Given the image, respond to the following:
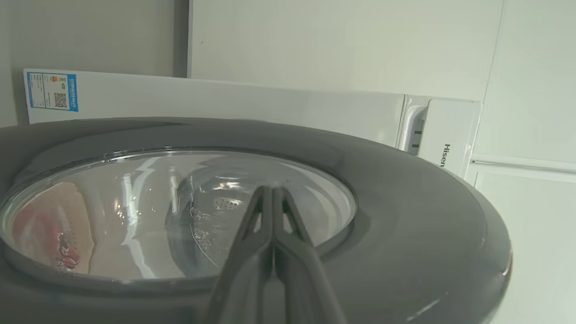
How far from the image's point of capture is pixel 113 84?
1.509 ft

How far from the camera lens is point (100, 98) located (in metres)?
0.473

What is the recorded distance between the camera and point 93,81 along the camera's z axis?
46.9 cm

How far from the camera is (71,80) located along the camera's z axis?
1.550 feet

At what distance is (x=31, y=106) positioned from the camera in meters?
0.492

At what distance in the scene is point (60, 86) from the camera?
478 mm

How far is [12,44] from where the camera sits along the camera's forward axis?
488mm

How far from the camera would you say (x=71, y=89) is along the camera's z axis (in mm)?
477

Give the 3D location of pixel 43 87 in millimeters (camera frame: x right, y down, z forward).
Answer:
(-428, -129, 481)

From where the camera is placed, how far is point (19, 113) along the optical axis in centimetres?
50.6
